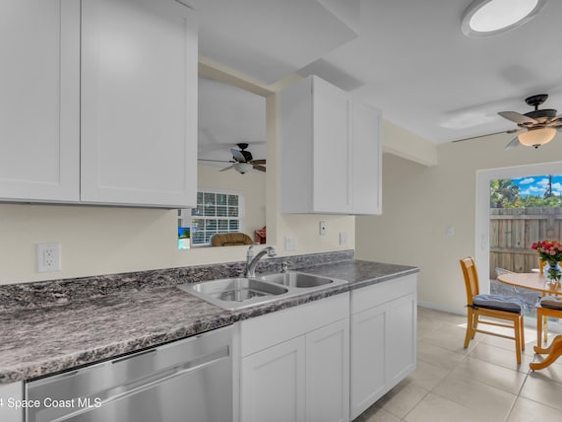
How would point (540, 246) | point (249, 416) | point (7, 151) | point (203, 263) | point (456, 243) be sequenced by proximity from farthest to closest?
point (456, 243) > point (540, 246) > point (203, 263) > point (249, 416) > point (7, 151)

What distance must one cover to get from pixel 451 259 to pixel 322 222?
2.64m

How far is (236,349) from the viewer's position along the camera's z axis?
4.06 ft

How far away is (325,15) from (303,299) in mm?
1389

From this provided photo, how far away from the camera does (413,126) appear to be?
11.6 ft

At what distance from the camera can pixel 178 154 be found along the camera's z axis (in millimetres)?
1415

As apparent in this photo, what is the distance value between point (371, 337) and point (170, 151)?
165 cm

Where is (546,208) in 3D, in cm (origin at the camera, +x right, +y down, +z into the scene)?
(311, -3, 348)

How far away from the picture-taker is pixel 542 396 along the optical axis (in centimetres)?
219

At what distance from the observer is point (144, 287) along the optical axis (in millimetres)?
1573

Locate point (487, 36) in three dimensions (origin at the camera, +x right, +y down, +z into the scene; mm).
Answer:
(1238, -1041, 1781)

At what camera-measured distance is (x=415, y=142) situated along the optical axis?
387cm

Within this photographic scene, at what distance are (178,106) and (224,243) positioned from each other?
3466 mm

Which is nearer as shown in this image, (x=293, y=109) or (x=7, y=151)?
(x=7, y=151)

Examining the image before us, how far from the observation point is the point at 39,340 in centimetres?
92

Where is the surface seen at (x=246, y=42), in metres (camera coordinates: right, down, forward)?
(-0.19, -0.93, 1.65)

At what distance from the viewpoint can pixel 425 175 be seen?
4.43m

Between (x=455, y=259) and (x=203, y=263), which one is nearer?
(x=203, y=263)

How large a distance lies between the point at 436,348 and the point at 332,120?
2.52 metres

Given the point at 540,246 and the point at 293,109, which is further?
the point at 540,246

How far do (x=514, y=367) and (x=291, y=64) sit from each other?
3.13 metres

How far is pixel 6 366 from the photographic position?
0.76 m

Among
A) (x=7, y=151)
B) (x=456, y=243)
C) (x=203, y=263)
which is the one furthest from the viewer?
(x=456, y=243)
